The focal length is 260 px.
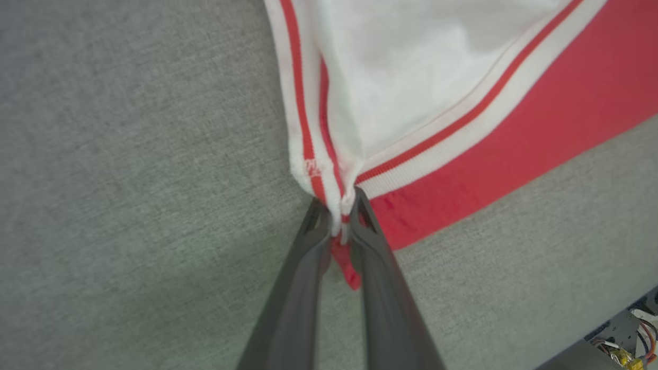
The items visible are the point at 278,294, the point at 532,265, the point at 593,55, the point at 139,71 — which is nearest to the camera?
the point at 278,294

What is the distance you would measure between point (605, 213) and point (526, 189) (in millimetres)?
59

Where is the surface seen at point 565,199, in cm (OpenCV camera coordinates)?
(11.6, 0.7, 12.2)

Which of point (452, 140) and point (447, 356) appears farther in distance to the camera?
point (447, 356)

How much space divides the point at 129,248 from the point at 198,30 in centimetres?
8.3

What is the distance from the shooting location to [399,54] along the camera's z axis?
91mm

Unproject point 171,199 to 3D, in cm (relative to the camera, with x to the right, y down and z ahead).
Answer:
(-5.8, 0.5, 9.4)

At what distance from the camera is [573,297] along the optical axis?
0.14m

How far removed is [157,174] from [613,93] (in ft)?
0.66

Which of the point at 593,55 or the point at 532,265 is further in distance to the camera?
the point at 532,265

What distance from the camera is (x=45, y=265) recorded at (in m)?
0.09

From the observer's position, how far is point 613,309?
0.16 metres

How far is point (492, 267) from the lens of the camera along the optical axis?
0.407 feet

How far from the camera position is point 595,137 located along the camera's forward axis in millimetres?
116

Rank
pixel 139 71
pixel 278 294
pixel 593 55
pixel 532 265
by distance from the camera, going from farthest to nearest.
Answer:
pixel 532 265, pixel 593 55, pixel 139 71, pixel 278 294

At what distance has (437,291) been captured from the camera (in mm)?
122

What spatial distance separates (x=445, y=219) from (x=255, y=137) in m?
0.09

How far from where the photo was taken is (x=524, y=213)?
4.71 inches

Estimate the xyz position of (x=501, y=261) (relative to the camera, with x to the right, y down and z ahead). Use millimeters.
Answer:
(84, 37, 124)

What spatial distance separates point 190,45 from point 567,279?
0.21 metres

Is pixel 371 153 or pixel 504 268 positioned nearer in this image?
pixel 371 153

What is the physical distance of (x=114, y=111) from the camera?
0.09 m
